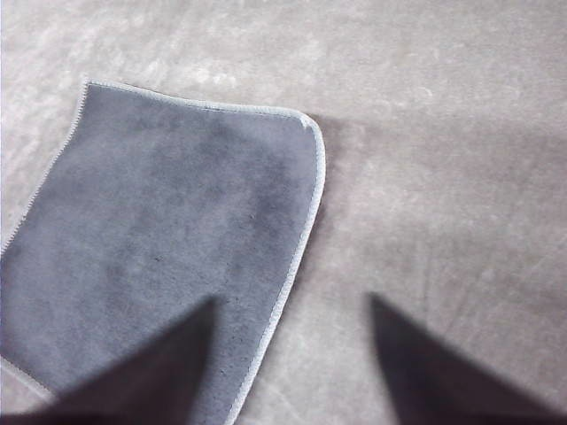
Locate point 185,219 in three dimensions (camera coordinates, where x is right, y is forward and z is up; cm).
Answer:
(-7.2, 27.5, -0.5)

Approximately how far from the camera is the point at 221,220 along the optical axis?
26.4 cm

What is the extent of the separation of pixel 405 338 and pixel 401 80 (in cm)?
19.8

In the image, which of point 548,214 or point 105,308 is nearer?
point 548,214

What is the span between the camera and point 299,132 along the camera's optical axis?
0.27 m

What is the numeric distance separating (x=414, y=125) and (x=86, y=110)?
10.98 inches

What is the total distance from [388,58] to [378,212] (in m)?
0.11

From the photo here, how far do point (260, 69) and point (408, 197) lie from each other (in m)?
0.15

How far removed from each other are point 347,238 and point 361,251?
11 millimetres

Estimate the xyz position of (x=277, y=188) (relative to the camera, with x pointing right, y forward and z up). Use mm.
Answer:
(-9, 257, 15)

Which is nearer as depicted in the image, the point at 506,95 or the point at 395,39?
the point at 506,95

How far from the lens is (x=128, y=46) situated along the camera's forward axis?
0.37 m

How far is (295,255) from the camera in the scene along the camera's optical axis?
0.776 ft

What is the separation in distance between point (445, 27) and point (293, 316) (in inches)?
7.93

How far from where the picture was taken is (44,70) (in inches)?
15.90

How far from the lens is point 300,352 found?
0.22 m

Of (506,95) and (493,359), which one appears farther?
(506,95)

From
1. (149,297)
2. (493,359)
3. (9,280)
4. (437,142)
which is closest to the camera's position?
(493,359)

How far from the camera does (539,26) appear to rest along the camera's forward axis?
0.23 meters

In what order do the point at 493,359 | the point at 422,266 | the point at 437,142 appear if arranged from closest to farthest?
the point at 493,359, the point at 422,266, the point at 437,142

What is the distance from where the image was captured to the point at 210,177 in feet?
0.92

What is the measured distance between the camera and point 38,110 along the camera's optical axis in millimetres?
383

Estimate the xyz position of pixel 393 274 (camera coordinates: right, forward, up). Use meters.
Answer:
(0.054, 0.213, -0.034)
